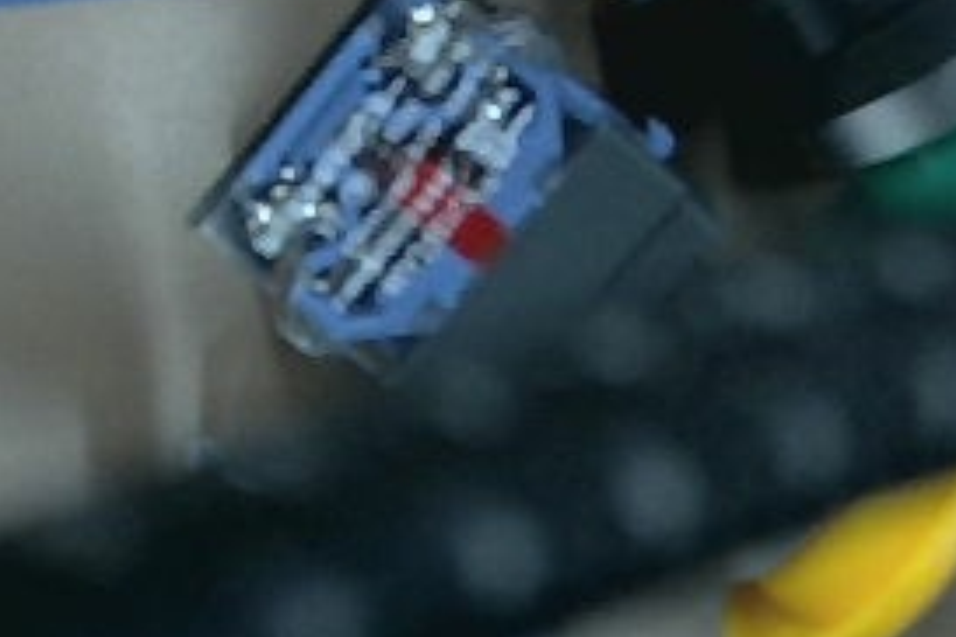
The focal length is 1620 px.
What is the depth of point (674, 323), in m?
0.153
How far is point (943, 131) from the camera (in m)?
0.149
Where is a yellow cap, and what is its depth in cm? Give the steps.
Location: (877, 568)
Edges: (835, 516), (912, 624)
Apparent size = √((912 − 835)² + (624 − 516)²) = 133 px
Physical size ≈ 1.2 cm
Depth = focal length × physical size / apparent size = 1620 × 1.2 / 133 = 14.6 cm
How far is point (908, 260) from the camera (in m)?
0.157
